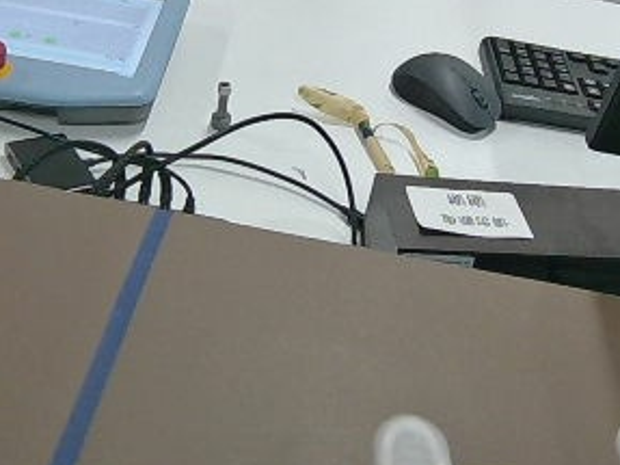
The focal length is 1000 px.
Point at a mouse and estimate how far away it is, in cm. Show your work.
Pixel: (443, 85)
Edge pixels: (401, 62), (498, 115)
Span in the image = √((498 − 401)² + (115 − 62)²) = 111 px
Real span ≈ 10.1 cm
Distance from the camera = focal length × real span ÷ span in the image = 1000 × 10.1 ÷ 111 = 91.0 cm
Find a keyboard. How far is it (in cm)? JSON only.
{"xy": [547, 85], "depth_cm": 95.8}
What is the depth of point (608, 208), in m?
0.712
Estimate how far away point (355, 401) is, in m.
0.463
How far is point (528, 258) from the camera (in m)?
0.649
